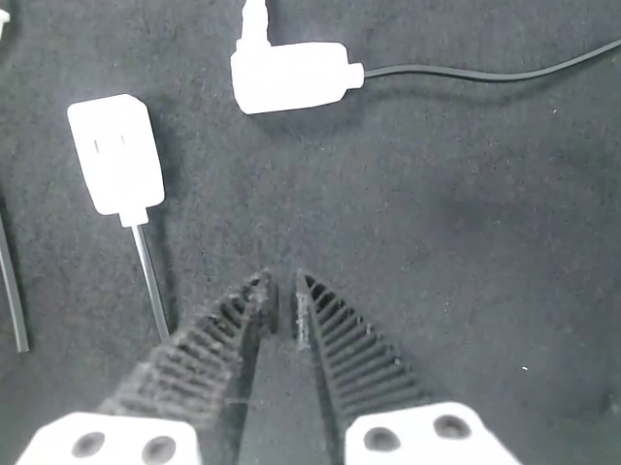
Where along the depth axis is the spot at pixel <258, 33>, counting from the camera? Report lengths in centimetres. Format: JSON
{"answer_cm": 19.0}
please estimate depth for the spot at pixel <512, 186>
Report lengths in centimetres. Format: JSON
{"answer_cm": 21.6}
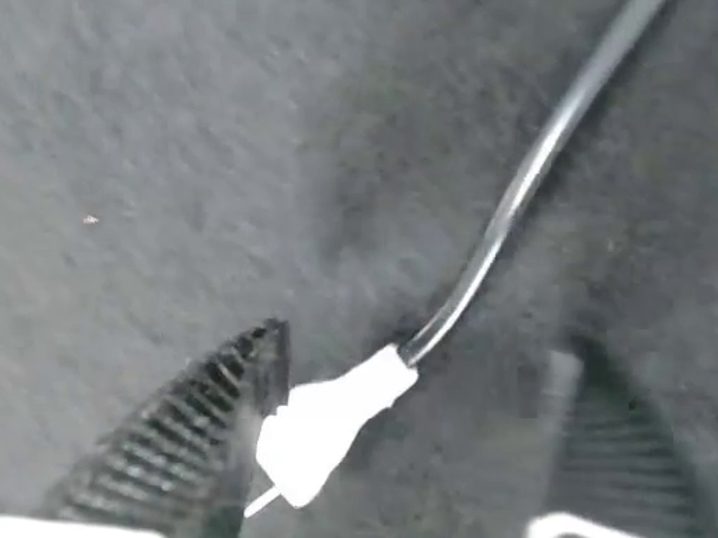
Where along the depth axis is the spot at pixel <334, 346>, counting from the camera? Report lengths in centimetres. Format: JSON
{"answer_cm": 14.3}
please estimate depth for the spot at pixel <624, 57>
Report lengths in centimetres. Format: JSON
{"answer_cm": 10.5}
